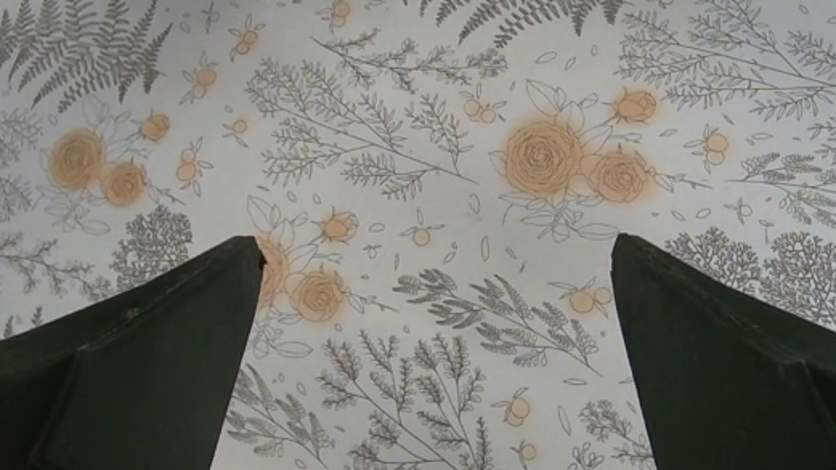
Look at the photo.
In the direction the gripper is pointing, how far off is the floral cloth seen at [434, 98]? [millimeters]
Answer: 179 mm
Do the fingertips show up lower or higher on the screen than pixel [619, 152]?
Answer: lower
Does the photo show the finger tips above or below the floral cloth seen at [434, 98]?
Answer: below
